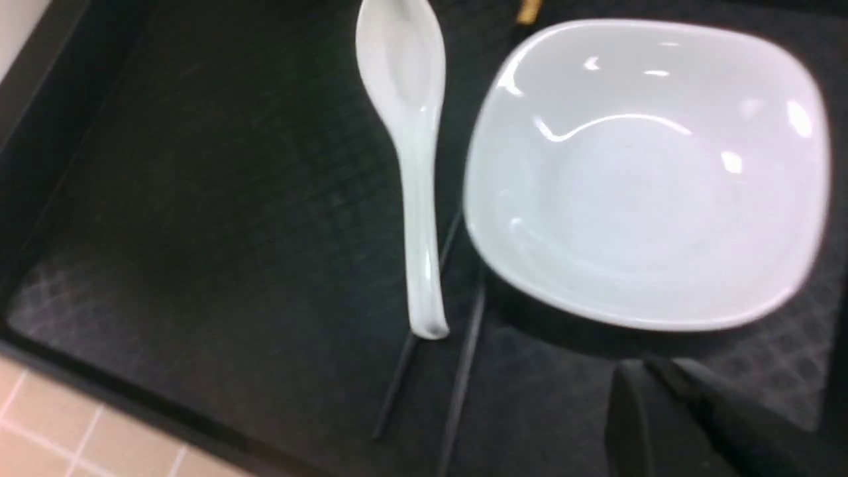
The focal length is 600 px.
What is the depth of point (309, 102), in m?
0.32
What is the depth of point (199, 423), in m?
0.27
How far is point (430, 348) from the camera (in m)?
0.26
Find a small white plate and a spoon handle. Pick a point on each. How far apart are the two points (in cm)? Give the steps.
Small white plate: pixel (649, 171), depth ≈ 26.4 cm
Spoon handle: pixel (428, 323), depth ≈ 26.3 cm
Difference in the image plane ≈ 11.8 cm
Depth difference = 26.4 − 26.3 = 0.1 cm
Distance = √(difference in the image plane² + depth difference²) = √(11.8² + 0.1²) = 11.8 cm
